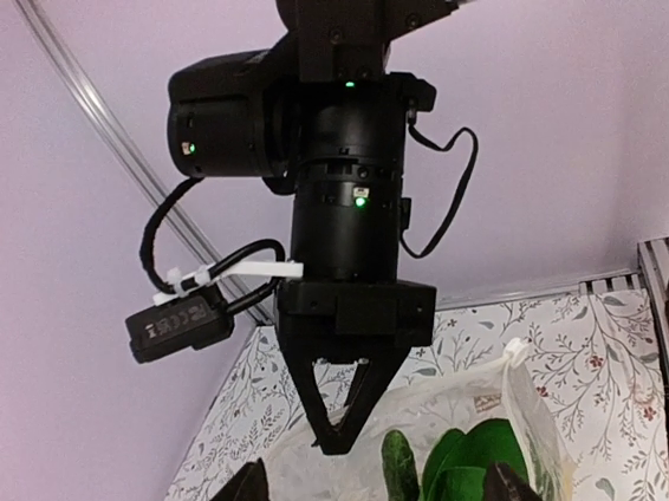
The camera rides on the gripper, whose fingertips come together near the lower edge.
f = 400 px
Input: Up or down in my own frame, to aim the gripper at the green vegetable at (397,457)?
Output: down
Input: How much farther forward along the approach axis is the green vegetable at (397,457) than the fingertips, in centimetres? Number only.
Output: 10.3
